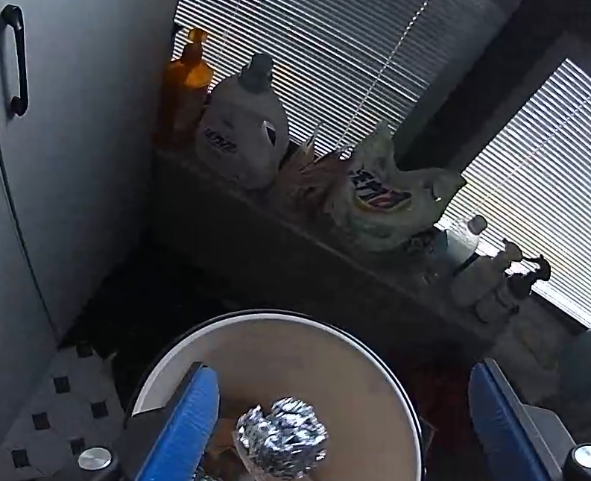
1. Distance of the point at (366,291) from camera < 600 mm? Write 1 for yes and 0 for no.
0
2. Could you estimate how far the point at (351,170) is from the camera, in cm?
The point at (351,170) appears at a camera distance of 76.1 cm.
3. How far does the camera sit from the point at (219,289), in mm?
The point at (219,289) sits 1127 mm from the camera.
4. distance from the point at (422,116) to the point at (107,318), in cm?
As the crow flies, the point at (422,116) to the point at (107,318) is 80.7 cm.
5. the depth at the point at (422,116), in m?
The point at (422,116) is at a depth of 0.728 m.
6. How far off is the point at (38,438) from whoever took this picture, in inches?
The z-distance from the camera to the point at (38,438) is 31.8 in.
